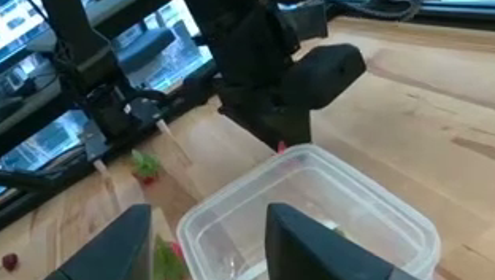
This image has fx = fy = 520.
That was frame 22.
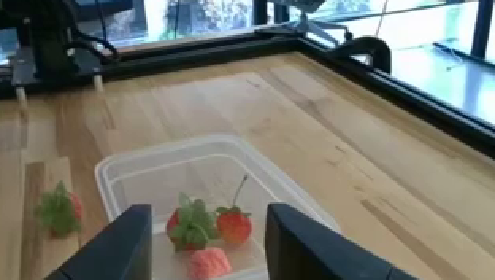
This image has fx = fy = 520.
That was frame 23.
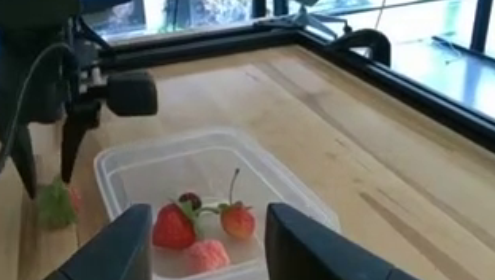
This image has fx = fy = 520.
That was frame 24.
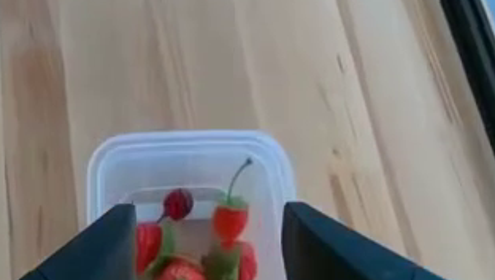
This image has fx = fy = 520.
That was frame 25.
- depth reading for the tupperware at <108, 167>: 33 centimeters.
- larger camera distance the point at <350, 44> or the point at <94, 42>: The point at <350, 44>.
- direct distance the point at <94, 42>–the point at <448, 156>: 28 centimeters.
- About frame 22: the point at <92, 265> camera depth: 7 centimeters.
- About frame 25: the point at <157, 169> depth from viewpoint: 34 centimeters.
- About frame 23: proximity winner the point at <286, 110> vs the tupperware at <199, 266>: The tupperware at <199, 266>.
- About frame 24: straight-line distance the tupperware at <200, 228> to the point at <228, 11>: 316 centimeters.
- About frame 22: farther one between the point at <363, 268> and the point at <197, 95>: The point at <197, 95>.
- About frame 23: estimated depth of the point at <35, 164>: 51 centimeters.
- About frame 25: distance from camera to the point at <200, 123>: 37 centimeters.
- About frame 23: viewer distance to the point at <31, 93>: 69 centimeters.
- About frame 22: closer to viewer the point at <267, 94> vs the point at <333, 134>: The point at <267, 94>.
